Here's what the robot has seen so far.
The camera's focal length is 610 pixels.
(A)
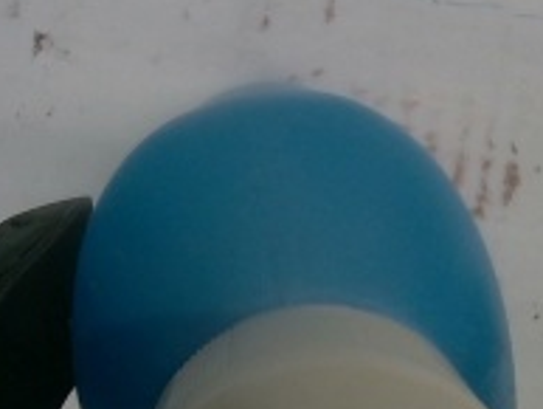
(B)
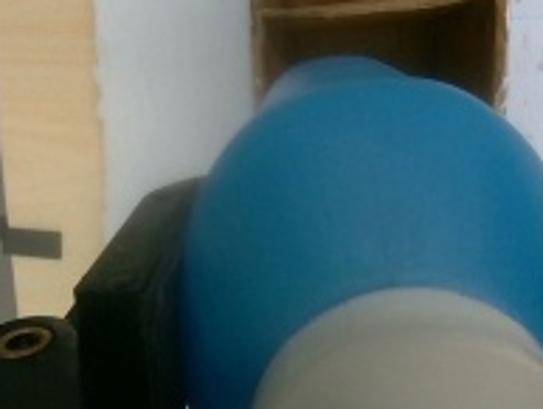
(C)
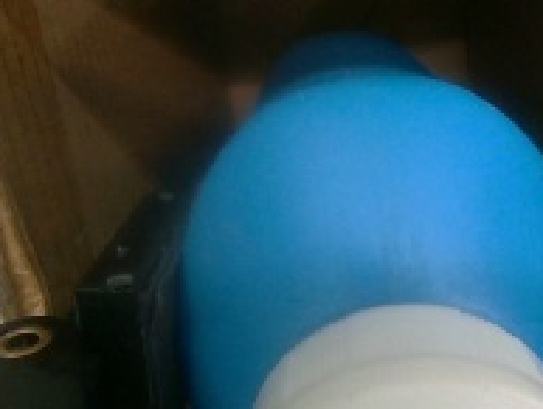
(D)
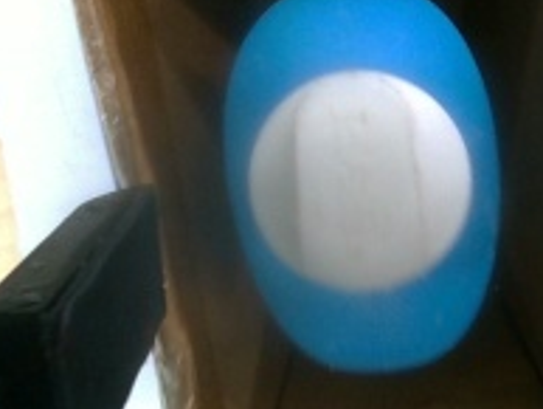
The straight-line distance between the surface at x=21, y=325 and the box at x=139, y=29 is 9.0 cm.
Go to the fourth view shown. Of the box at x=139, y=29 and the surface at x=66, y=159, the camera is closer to the box at x=139, y=29.
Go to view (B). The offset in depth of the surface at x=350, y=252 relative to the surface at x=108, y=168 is -37.1 cm.
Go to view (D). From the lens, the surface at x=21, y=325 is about 6.6 cm away.
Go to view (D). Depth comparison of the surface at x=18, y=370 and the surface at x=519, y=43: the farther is the surface at x=519, y=43.
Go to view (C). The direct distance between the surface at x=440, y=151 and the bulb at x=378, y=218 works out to 1.2 cm.
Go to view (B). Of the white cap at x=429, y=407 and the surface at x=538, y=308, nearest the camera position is the white cap at x=429, y=407.
